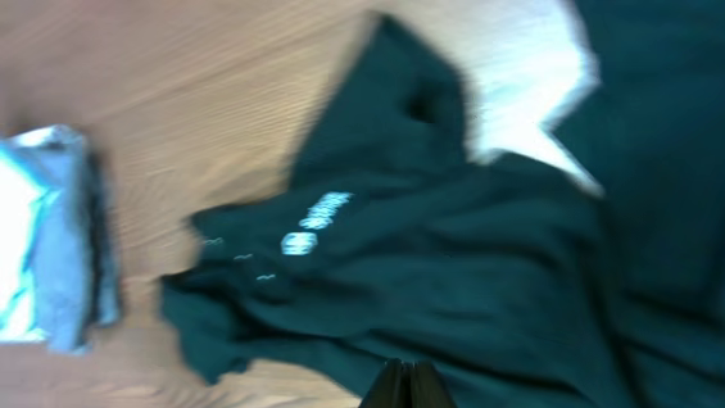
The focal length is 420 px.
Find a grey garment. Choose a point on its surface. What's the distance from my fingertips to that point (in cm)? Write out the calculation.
Where the fingertips would meet: pixel (406, 382), depth ≈ 9.5 cm
Grey garment: pixel (75, 267), depth ≈ 52.2 cm
Ahead = object depth - fingertip depth = 52.2 - 9.5 = 42.7 cm
Right of the fingertips ≈ -42.1 cm
Down from the fingertips ≈ 1.4 cm
Distance = √(ahead² + right² + down²) = √(42.7² + (-42.1)² + 1.4²) = 60.0 cm
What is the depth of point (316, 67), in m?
0.394
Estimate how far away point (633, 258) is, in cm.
31.3
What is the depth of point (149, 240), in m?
0.537
